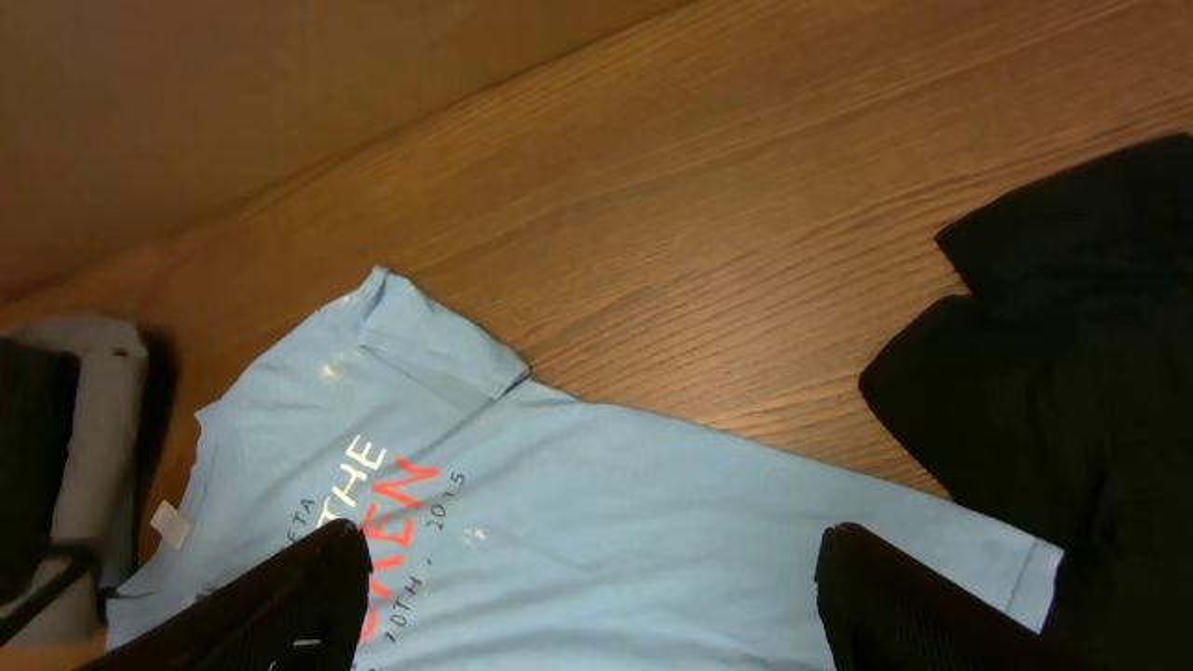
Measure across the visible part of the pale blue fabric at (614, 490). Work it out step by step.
Physical span: about 70.7 cm
Endpoints: (199, 453), (1006, 525)
Span in the image = sqrt((1006 - 199)^2 + (525 - 453)^2) = 810 px
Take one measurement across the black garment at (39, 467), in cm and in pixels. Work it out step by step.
Physical span: about 19.5 cm
Endpoints: (39, 351), (39, 563)
Span in the image = 563 - 351 = 212 px
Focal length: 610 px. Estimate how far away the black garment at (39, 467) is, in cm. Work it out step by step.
Depth = focal length * physical span / span in the image = 610 * 19.5 / 212 = 56.1 cm
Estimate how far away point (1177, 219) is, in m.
0.41
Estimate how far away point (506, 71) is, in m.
0.59
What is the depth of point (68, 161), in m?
0.53
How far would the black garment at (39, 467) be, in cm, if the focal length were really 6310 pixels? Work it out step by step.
Depth = focal length * physical span / span in the image = 6310 * 19.5 / 212 = 580.4 cm
